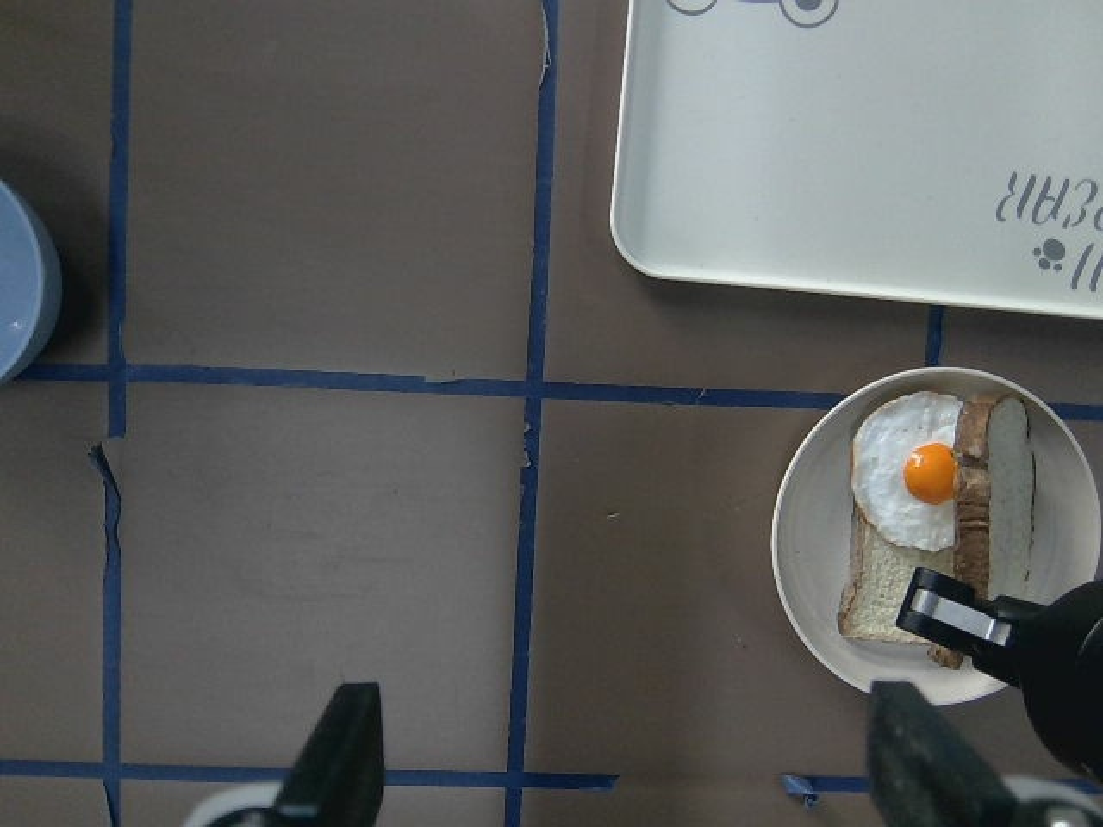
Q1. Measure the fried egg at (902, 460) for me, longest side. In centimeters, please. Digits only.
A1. 8.8

